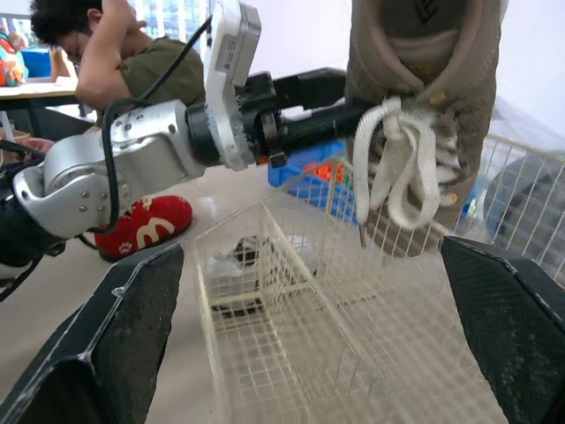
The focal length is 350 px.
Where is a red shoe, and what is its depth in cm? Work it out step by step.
Position in the image: (155, 220)
Edge pixels: (96, 244), (189, 204)
Size in pixels = √((189 - 96)² + (244 - 204)²) = 101 px
Actual size ≈ 13.4 cm
Depth = focal length · actual size / size in pixels = 350 · 13.4 / 101 = 46.4 cm
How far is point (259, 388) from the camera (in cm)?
28.3
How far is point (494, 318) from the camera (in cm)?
7.5
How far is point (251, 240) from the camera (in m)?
0.369
